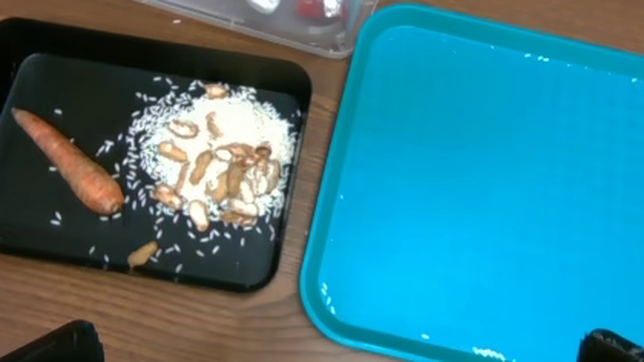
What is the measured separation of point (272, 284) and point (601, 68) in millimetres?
357

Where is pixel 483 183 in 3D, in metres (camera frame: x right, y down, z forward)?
(0.138, 0.002, 0.418)

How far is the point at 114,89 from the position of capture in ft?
1.42

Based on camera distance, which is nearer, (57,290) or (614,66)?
(57,290)

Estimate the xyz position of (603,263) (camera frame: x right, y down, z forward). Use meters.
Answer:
(0.232, 0.068, 0.401)

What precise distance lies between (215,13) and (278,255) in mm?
229

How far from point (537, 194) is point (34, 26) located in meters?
0.44

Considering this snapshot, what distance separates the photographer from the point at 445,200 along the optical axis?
41.3 centimetres

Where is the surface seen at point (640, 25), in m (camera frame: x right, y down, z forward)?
(0.312, -0.153, 0.470)

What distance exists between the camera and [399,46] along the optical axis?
453 mm

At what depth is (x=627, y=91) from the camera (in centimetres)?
44.6

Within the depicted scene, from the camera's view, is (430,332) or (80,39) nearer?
(430,332)

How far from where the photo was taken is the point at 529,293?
393mm

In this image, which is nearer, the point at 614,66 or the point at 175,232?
the point at 175,232

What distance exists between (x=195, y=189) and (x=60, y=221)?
0.354 ft

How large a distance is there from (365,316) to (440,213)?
0.10 m

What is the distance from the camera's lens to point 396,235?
40.4cm

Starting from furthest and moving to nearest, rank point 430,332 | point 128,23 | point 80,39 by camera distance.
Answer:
point 128,23 → point 80,39 → point 430,332

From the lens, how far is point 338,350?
0.38 m

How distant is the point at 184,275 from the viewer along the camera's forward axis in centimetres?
38.9

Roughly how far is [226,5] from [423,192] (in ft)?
0.77

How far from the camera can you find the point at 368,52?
44.8 cm

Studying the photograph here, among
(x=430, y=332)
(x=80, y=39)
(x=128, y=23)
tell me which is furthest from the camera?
(x=128, y=23)
